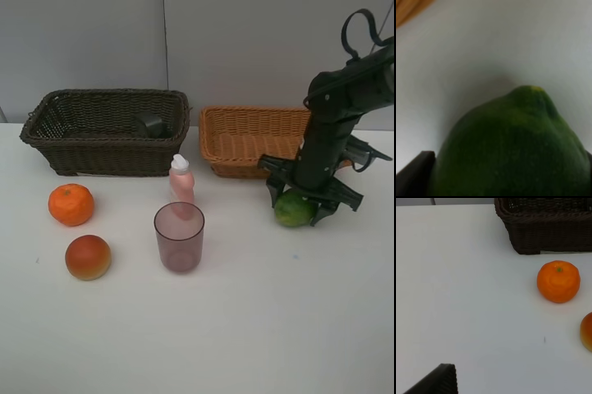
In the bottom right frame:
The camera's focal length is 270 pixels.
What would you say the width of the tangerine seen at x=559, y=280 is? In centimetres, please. 6.8
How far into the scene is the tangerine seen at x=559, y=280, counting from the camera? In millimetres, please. 412
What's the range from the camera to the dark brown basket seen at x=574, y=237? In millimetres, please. 470
